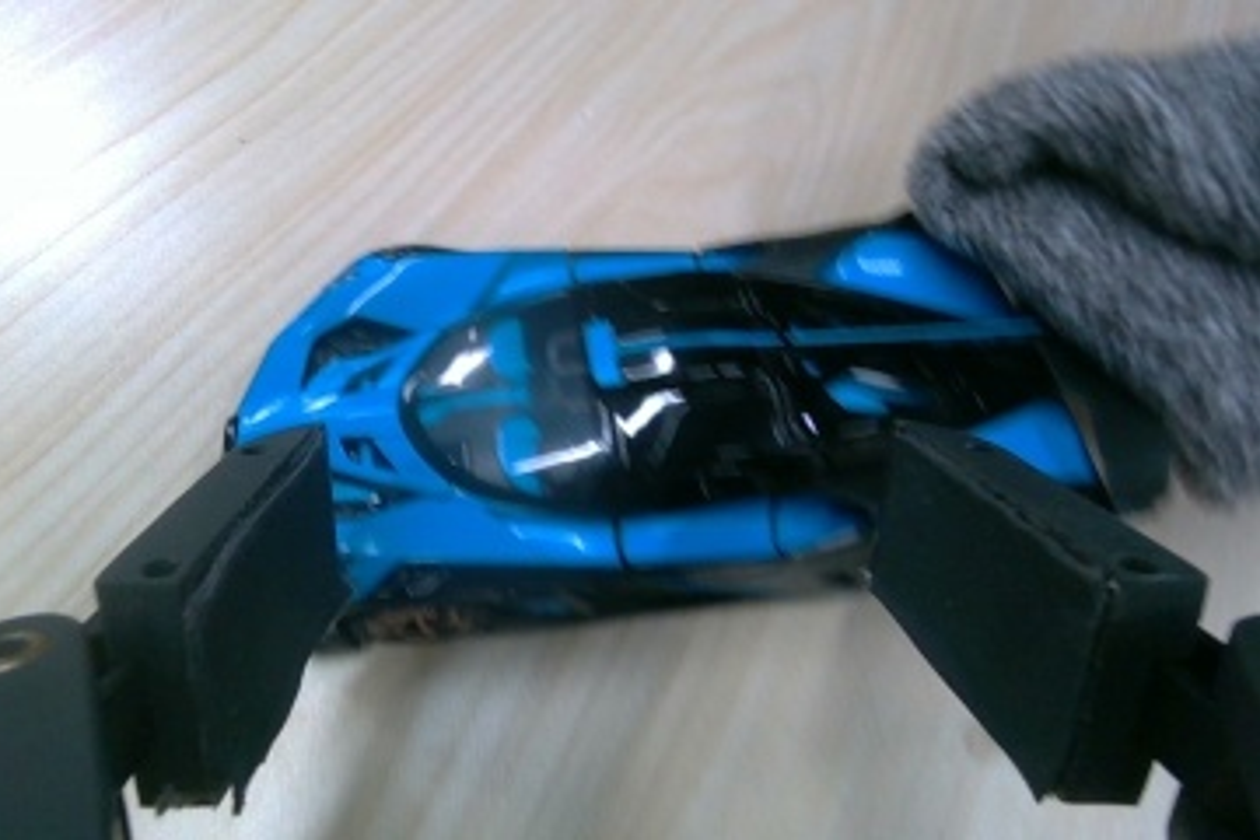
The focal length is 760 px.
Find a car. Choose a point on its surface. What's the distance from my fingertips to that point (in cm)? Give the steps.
Where the fingertips would meet: pixel (597, 470), depth ~ 11.4 cm
Car: pixel (607, 414), depth ~ 12.4 cm
Forward = object depth - fingertip depth = 12.4 - 11.4 = 1.0 cm
Right of the fingertips ~ 0.3 cm
Down from the fingertips ~ -0.8 cm
Straight-line distance = sqrt(forward**2 + right**2 + down**2) = sqrt(1.0**2 + 0.3**2 + (-0.8)**2) = 1.3 cm
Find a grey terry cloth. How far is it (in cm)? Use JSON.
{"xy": [1090, 180], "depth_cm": 12.8}
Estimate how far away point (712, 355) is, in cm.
12.8
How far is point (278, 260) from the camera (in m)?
0.168
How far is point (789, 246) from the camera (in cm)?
14.3
